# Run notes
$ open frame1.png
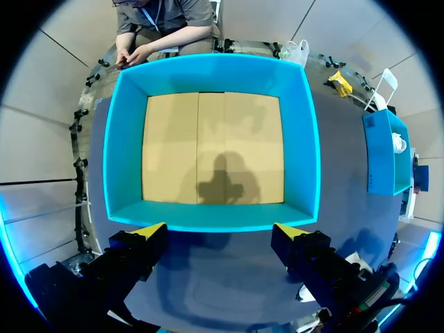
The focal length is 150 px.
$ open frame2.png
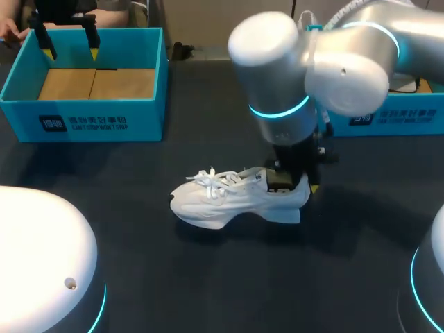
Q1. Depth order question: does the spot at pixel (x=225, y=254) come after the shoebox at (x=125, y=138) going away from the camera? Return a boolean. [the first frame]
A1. true

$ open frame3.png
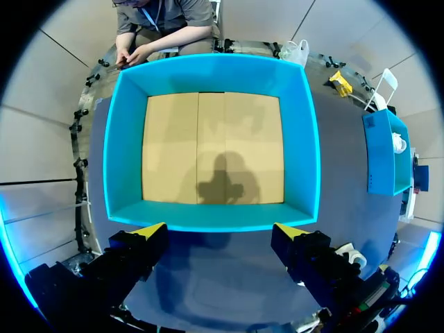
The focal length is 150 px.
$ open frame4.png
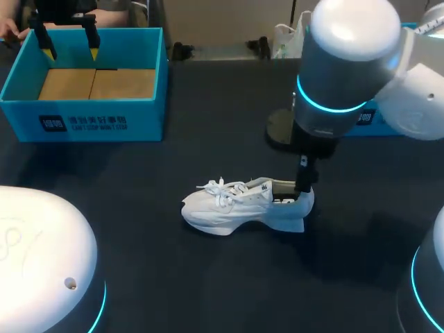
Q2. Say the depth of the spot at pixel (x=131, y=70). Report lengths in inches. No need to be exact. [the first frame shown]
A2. approx. 8 inches

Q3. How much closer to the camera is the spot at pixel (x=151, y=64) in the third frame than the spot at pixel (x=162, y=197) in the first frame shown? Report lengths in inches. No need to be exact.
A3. 5 inches

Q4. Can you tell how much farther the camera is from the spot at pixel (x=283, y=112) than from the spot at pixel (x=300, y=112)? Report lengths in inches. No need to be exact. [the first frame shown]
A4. approx. 3 inches

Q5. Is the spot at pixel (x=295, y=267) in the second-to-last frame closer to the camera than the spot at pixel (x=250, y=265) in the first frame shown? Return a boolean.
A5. true

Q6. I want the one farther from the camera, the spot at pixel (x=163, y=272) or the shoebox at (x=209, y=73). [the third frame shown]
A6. the spot at pixel (x=163, y=272)

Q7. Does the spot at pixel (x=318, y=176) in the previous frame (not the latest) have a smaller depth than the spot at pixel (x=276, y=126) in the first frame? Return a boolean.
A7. true

